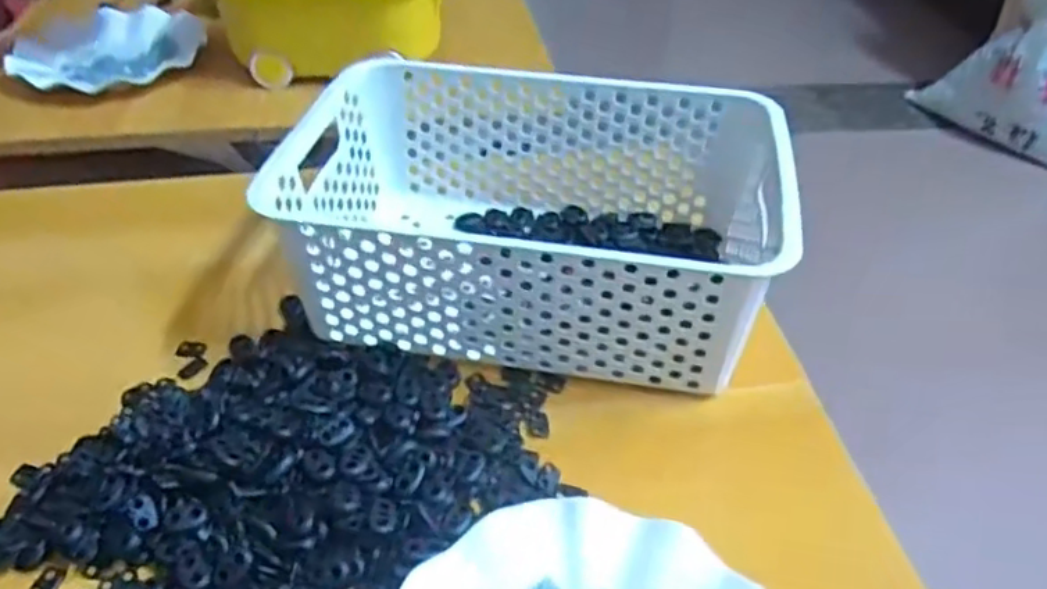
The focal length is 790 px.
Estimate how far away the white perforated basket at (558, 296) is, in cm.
53.4
